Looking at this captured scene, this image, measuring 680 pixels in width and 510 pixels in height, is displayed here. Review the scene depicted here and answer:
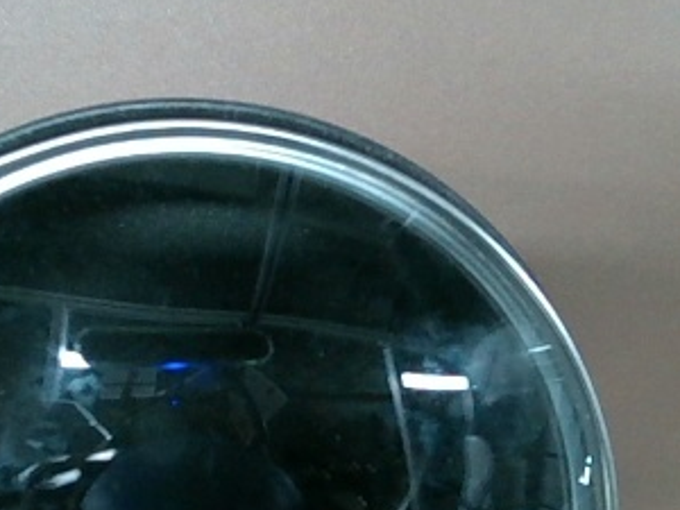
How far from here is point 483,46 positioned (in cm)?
24.9

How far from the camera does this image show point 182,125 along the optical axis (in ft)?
0.52

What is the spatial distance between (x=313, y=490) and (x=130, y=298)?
0.05 metres

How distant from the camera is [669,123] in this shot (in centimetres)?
26.4

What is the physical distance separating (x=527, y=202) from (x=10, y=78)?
0.15 metres

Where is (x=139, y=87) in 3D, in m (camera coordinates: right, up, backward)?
(-0.054, 0.045, -0.233)

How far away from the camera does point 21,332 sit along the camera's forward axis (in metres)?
0.16

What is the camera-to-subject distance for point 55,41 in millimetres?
227

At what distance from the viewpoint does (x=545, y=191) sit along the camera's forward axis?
26.0 centimetres

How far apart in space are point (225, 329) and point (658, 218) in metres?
0.15

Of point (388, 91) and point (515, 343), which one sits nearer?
point (515, 343)

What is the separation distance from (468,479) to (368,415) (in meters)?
0.03

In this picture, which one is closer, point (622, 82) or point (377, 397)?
point (377, 397)

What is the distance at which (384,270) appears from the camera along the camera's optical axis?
17.6cm

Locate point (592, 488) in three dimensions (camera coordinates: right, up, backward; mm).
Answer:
(52, -49, -189)

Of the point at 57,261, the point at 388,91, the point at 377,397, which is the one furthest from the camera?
the point at 388,91

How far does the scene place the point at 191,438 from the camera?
6.38 inches

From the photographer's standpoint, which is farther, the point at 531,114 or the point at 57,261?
the point at 531,114

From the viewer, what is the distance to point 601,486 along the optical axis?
190 millimetres

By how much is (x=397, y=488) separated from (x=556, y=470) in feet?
0.11

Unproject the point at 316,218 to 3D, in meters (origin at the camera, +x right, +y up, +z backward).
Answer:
(-0.005, 0.007, -0.168)

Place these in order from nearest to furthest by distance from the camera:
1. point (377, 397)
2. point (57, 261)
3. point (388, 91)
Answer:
1. point (57, 261)
2. point (377, 397)
3. point (388, 91)
